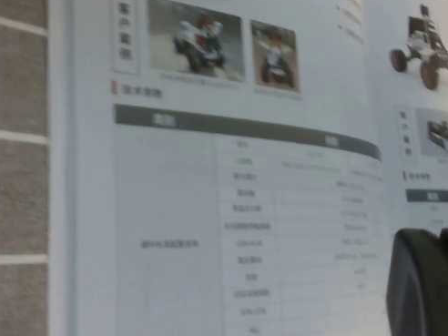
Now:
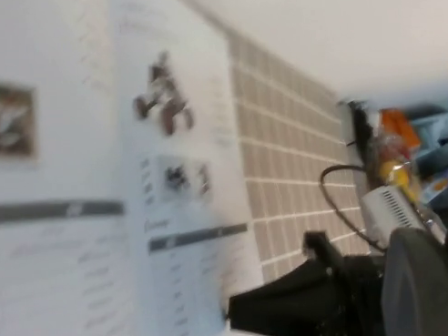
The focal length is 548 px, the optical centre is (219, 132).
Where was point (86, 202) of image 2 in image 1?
[343, 137]
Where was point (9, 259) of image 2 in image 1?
[277, 171]
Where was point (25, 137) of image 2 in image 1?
[289, 73]
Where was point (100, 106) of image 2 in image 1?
[357, 53]
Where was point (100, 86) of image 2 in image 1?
[357, 33]
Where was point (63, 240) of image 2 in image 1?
[322, 165]
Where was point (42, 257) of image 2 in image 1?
[304, 175]
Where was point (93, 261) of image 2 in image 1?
[349, 190]
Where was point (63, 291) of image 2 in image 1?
[322, 209]
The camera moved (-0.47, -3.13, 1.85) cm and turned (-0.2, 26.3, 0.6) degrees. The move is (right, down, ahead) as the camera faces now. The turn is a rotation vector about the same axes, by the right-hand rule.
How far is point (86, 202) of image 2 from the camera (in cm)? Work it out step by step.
Match in image 1: (343, 137)
Lens distortion: small
Without the rotation = (343, 137) rotated by (0.2, -26.3, -0.6) degrees = (87, 135)
Parallax in y = 135 - 202 = -67 px
Pixels from centre = 135 - 132 = 3 px
Depth = (focal length * move down - pixels from centre * move ahead) / parallax = (548 * (-3.13) - 3 * 1.85) / (-67) = (-1715.24 - 5.55) / (-67) = -1720.79 / (-67) = 25.7 cm
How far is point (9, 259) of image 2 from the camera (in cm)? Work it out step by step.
Match in image 1: (277, 171)
Lens distortion: small
Without the rotation = (277, 171) rotated by (0.2, -26.3, -0.6) degrees = (17, 172)
Parallax in y = 172 - 259 = -87 px
Pixels from centre = 172 - 132 = 40 px
Depth = (focal length * move down - pixels from centre * move ahead) / parallax = (548 * (-3.13) - 40 * 1.85) / (-87) = (-1715.24 - 74) / (-87) = -1789.24 / (-87) = 20.6 cm
